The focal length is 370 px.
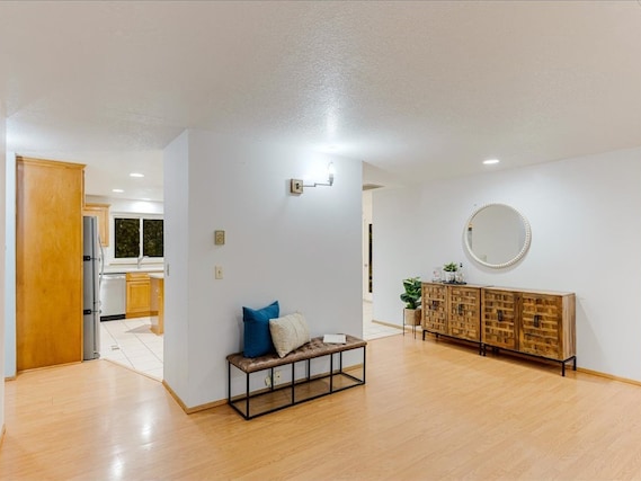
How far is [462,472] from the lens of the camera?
2.26 meters

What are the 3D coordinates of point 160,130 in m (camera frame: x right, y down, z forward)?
(-1.31, -0.90, 3.00)

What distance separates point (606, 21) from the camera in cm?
163

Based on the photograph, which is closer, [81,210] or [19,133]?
[19,133]

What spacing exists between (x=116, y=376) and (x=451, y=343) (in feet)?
13.6

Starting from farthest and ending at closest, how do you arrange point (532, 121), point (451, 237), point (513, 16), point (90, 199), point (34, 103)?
point (90, 199) → point (451, 237) → point (532, 121) → point (34, 103) → point (513, 16)

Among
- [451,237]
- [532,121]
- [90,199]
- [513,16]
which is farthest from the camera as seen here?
[90,199]

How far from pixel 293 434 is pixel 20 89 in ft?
9.35

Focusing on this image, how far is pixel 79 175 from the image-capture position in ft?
13.8

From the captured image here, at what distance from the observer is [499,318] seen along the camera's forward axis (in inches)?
175

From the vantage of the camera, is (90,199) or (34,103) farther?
(90,199)

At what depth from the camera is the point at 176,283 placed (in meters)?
3.20

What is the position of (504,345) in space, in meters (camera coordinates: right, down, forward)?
(2.12, 1.21, 4.41)

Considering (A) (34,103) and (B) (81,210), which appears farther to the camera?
(B) (81,210)

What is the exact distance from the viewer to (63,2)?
1.40 meters

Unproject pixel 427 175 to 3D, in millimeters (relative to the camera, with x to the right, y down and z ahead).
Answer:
(1450, -888, 5138)

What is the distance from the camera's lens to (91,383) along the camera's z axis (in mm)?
3553

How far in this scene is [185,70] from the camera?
199 cm

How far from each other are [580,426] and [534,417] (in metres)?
0.29

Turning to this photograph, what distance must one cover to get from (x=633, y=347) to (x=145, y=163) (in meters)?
5.47

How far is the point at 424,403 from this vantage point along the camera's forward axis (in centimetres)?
321

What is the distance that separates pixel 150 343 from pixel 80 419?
2.30 m

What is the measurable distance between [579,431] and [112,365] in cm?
441
